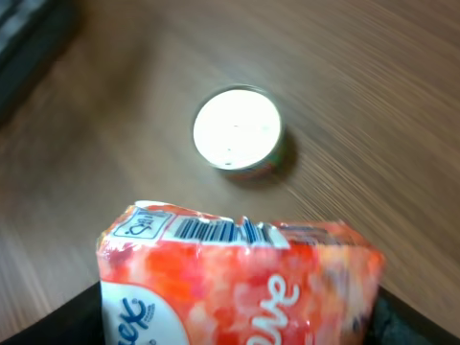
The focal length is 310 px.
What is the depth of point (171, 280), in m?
0.065
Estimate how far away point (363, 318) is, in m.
0.072
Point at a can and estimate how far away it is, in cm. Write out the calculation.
Position in the image: (239, 128)
Edge pixels: (197, 148), (280, 118)
Size in the image = sqrt((280 - 197)**2 + (148 - 118)**2) = 88 px
Actual size ~ 7.2 cm
Depth = focal length * actual size / size in the image = 310 * 7.2 / 88 = 25.4 cm
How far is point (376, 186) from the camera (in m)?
0.244
